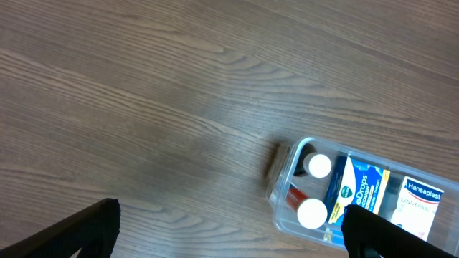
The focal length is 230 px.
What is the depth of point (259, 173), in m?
0.40
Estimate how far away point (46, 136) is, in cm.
36.2
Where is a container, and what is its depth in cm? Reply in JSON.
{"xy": [325, 236], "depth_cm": 32.4}
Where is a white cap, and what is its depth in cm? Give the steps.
Location: (311, 212)
Edge pixels: (297, 213), (327, 213)
Apparent size = 327 - 297 = 30 px
Real size: about 3.5 cm
Distance from the camera = focal length * real size / apparent size = 230 * 3.5 / 30 = 26.8 cm
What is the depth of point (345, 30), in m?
0.41
